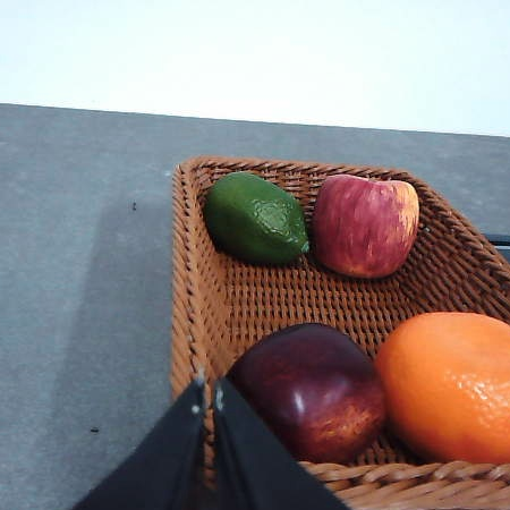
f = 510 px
From the camera's viewpoint, should the apple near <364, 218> be moved left or right to close the sideways gap to the green fruit near <253, 220>?
A: right
B: left
B: left
From the camera's view, which way should the green fruit near <253, 220> be slid if it is meant to get closer to the apple sideways: right or left?
A: right
B: left
A: right
Sliding a ruler held flat across the picture from its bottom edge upward, which of the apple or the orange fruit near <473, 388> does the ruler reach first?
A: the apple
B: the orange fruit
B: the orange fruit
Pushed sideways the long way to the frame's border, which border does the orange fruit near <473, 388> hit, left or right?
A: left
B: right
A: left
